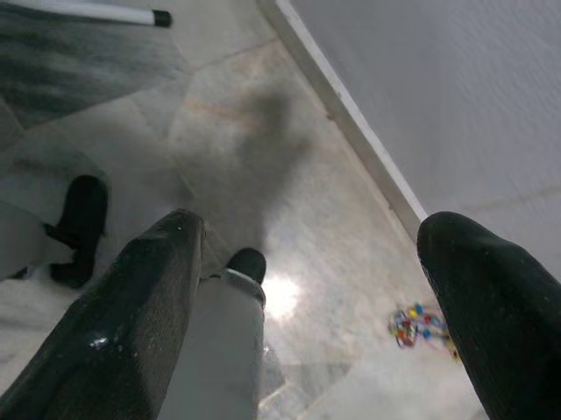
camera range to the pale skirting at pixel (350, 122) - 61.2 cm.
the point at (290, 321) depth (from camera) - 64.6 cm.
range the point at (512, 370) to the pale skirting at pixel (350, 122) - 58.1 cm.
the point at (553, 212) distance from the point at (60, 285) - 73.3 cm.
larger camera distance the point at (553, 212) or the point at (60, 285) - The point at (60, 285).
nearest pick (the point at (283, 360), the point at (512, 370)) - The point at (512, 370).
true distance the point at (290, 321) to the point at (209, 49) - 53.7 cm.
